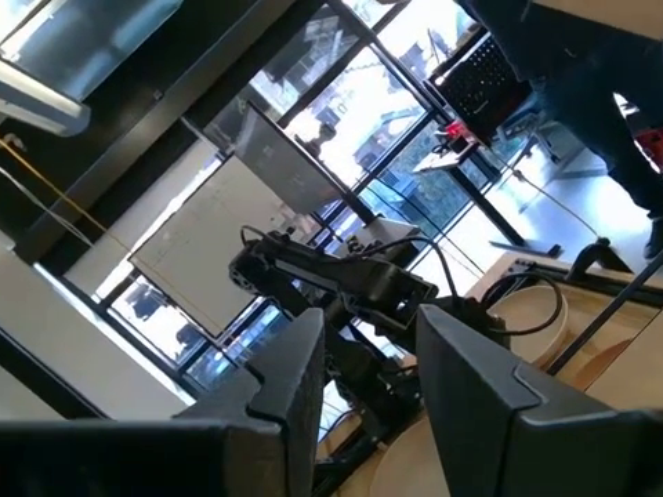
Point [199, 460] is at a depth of 0.03 m.
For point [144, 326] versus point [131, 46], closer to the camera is point [131, 46].
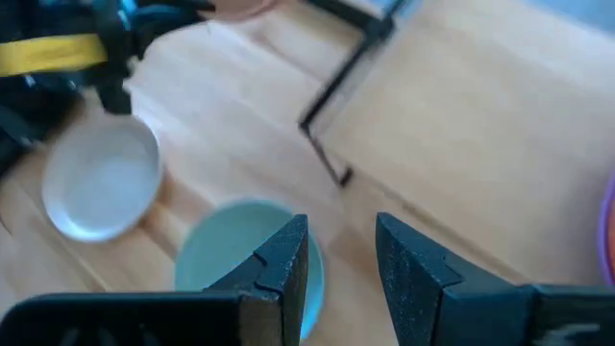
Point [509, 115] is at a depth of 0.24 m.
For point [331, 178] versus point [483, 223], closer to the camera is point [483, 223].
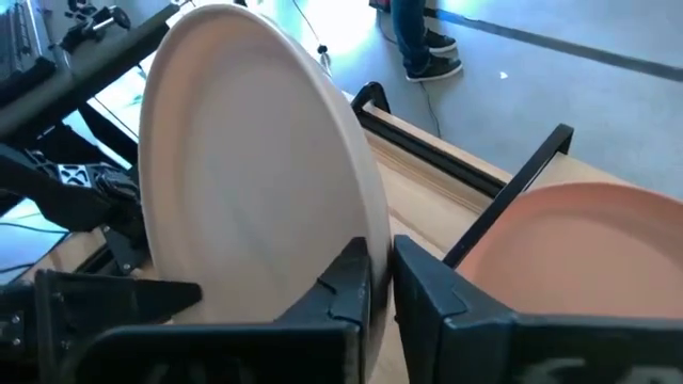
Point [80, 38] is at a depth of 0.72 m.
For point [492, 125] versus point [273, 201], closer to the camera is point [273, 201].
